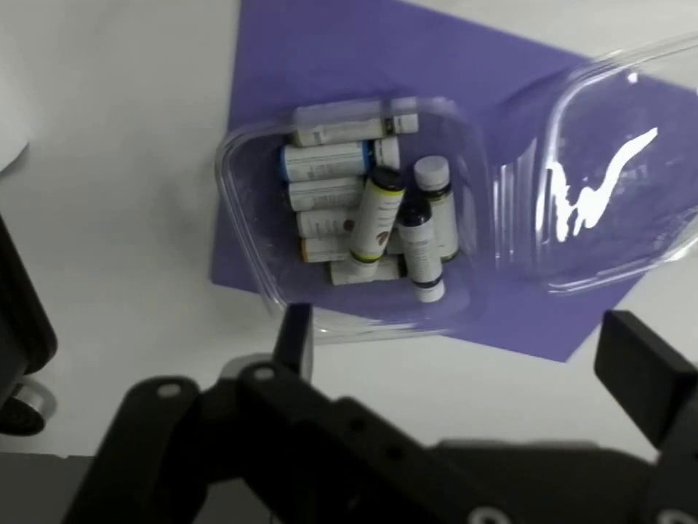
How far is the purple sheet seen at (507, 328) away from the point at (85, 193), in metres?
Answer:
The straight-line distance between the purple sheet seen at (507, 328) and the point at (85, 193) is 0.36 metres.
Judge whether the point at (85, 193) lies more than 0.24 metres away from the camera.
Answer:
Yes
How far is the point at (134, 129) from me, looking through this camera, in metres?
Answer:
The point at (134, 129) is at a depth of 0.36 metres.
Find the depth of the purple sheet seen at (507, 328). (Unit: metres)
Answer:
Relative to the camera, the purple sheet seen at (507, 328) sits at a depth of 0.47 metres.
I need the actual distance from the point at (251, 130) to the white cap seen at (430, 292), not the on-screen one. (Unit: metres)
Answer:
A straight line from the point at (251, 130) to the white cap seen at (430, 292) would be 0.17 metres long.
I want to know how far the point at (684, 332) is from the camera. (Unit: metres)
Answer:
The distance between the lens and the point at (684, 332) is 0.46 metres.
